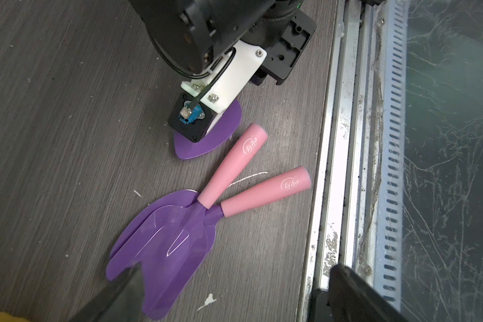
left or right from the jaws to the purple blade at (186, 149):
Left
the pink shovel handle at (252, 139) horizontal side vs hand:
Right
TCP approach distance the pink shovel handle at (252, 139):
6 inches
end effector to the purple blade at (186, 149) axial:
6 inches
